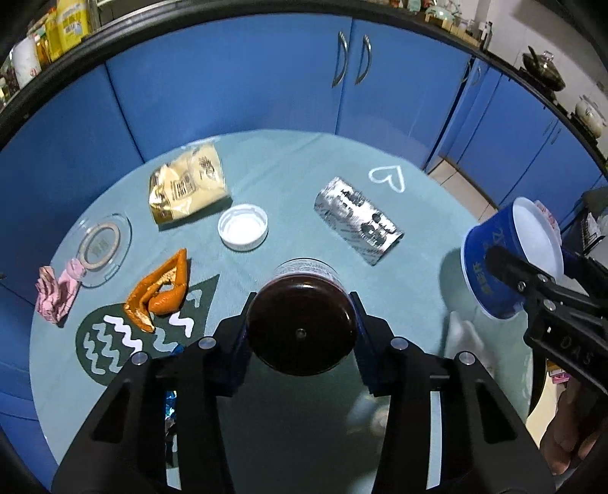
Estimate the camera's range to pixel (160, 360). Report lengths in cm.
6.7 cm
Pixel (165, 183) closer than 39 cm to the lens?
yes
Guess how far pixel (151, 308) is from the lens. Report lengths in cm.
13.5 cm
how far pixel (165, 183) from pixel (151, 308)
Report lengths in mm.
110 mm
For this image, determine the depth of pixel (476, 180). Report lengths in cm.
110.6 cm
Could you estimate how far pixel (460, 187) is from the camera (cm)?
113.2 cm
